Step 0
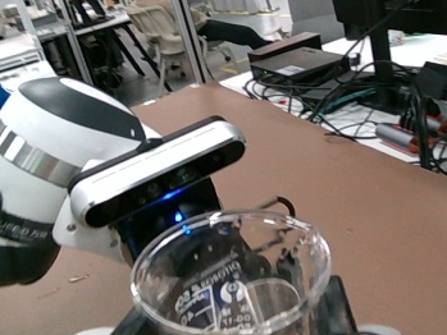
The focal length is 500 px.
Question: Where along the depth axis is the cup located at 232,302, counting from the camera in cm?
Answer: 16cm

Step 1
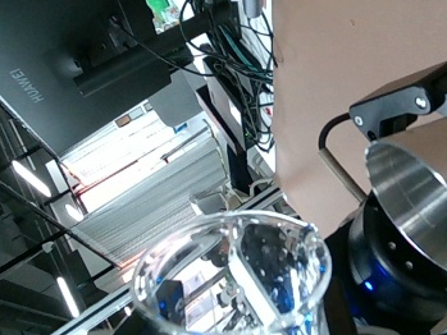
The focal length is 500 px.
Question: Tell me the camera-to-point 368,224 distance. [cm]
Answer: 27cm

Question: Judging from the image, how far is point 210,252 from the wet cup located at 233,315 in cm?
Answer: 2cm

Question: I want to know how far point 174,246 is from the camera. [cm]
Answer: 15cm

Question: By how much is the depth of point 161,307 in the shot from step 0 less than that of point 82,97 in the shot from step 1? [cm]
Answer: 91cm

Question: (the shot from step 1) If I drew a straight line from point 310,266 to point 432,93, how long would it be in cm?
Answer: 10cm

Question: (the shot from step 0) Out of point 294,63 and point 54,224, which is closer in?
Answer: Point 54,224

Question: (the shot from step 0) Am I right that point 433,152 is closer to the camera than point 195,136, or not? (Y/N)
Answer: N

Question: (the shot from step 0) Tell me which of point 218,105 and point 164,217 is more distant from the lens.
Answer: Point 218,105

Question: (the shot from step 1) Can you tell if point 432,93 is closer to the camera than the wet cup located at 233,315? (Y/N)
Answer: N

